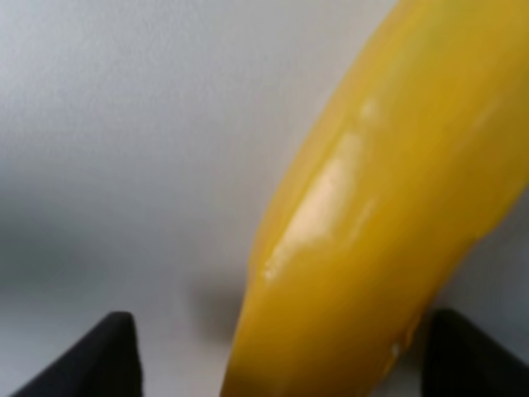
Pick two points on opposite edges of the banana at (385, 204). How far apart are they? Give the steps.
Physical span ≈ 3.9 cm
Endpoints: (300, 152), (465, 254)
Span in pixels = sqrt((465 - 300)^2 + (254 - 152)^2) = 194 px
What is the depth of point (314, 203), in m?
0.093
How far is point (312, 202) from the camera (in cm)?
9.3
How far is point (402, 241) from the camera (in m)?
0.086
